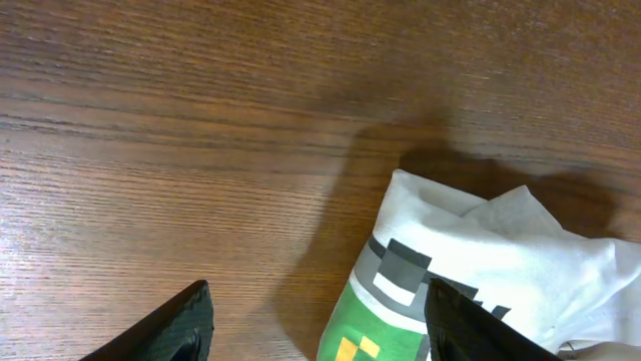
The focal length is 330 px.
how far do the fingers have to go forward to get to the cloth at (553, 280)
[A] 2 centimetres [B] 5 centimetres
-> B
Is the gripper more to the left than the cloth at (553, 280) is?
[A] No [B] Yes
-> B
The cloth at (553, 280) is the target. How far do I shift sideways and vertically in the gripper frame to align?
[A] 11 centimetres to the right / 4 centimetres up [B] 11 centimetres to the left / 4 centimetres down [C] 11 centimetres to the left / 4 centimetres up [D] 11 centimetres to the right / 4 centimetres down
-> D
